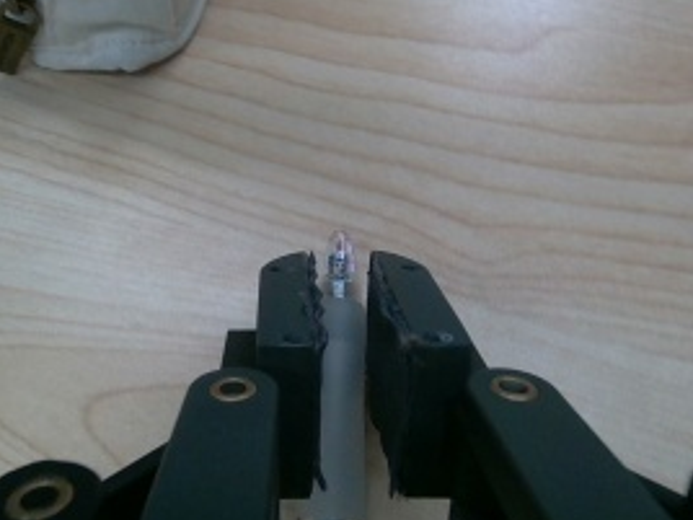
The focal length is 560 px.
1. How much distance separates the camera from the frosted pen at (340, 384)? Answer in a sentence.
The camera sees the frosted pen at (340, 384) at a depth of 0.093 meters.
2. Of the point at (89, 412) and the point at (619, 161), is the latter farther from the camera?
Yes
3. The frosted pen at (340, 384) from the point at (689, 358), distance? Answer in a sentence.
The distance of the frosted pen at (340, 384) from the point at (689, 358) is about 0.074 meters.
